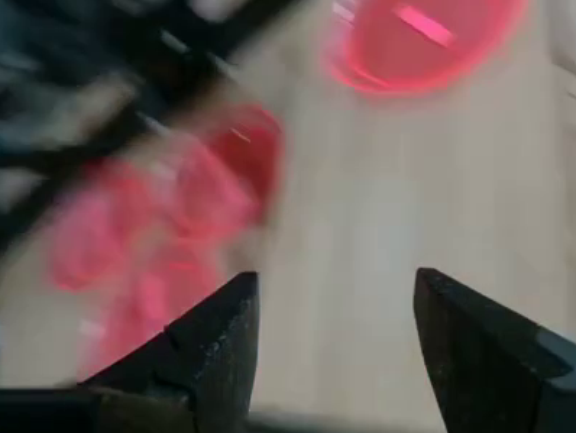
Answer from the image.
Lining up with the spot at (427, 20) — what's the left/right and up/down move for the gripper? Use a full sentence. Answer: Pointing the fingers straight at the spot at (427, 20) calls for a shift of 96mm right and 66mm up.
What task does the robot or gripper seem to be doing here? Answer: Possibly picking up or sorting translucent items
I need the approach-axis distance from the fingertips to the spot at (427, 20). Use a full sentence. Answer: The forward distance from the fingertips along the tool axis to the spot at (427, 20) is 309mm.
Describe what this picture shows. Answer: A blurry view past two black gripper fingers shows several translucent pinkish-red objects on a pale surface, with something dark at the upper left.
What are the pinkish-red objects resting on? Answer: They appear to be resting on a pale, light-coloured surface.
